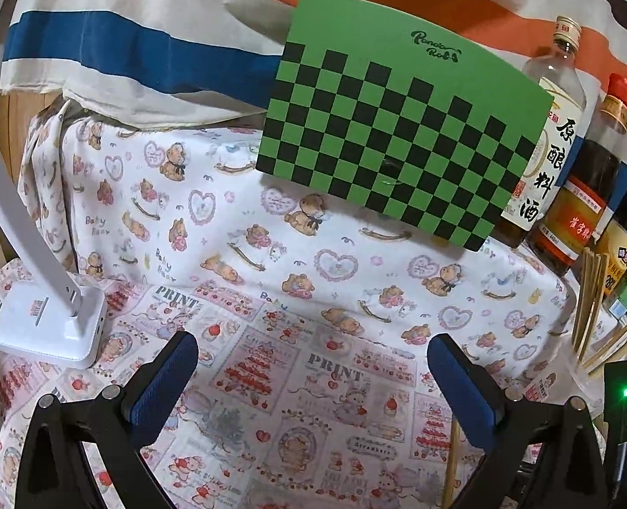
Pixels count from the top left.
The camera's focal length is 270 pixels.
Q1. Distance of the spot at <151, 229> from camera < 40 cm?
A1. yes

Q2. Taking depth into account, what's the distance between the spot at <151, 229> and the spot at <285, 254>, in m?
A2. 0.156 m

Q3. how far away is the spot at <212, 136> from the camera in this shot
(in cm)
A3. 22.2 cm

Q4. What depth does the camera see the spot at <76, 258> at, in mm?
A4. 267 mm

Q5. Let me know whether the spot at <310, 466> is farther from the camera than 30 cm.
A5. no

